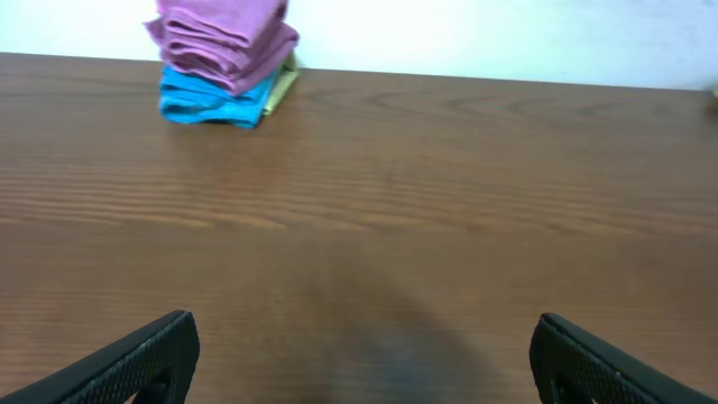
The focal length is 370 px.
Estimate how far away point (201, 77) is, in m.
0.42
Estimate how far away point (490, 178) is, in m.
0.39
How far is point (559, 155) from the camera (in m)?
0.44
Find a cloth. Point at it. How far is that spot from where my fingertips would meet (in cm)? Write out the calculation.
Where the fingertips would meet: at (358, 331), depth ≈ 9.5 cm
Cloth: at (195, 102), depth ≈ 41.7 cm
Forward = object depth - fingertip depth = 41.7 - 9.5 = 32.2 cm
Right of the fingertips ≈ -19.0 cm
Down from the fingertips ≈ -14.8 cm
Distance = √(forward² + right² + down²) = √(32.2² + (-19.0)² + (-14.8)²) = 40.2 cm
